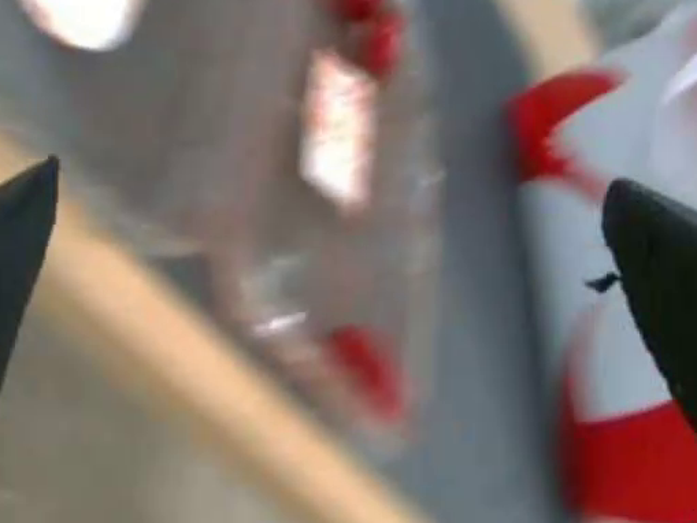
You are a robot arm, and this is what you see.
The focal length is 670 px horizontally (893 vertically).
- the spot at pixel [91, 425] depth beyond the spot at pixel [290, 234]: 746 mm.
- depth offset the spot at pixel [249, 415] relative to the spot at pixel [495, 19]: -340 mm.
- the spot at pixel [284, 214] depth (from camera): 269 mm.
